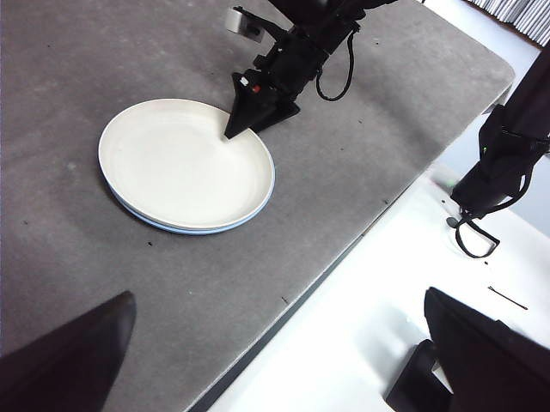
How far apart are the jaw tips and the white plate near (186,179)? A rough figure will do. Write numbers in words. thirty-eight centimetres
